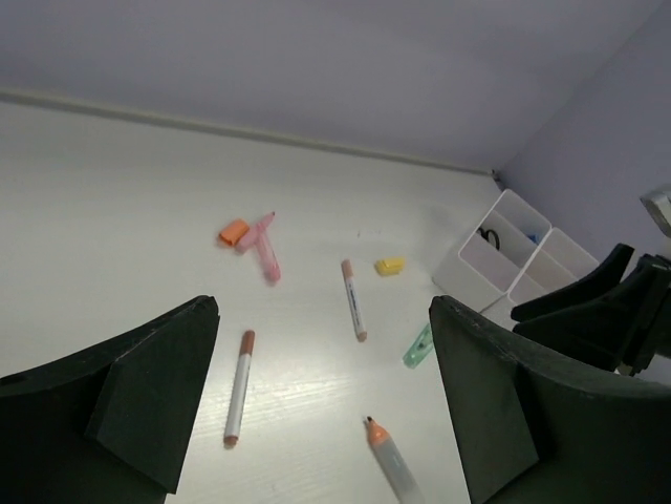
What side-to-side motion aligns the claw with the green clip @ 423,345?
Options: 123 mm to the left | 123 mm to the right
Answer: 123 mm to the right
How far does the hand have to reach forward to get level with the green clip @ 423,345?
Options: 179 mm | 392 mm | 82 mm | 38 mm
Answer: 179 mm
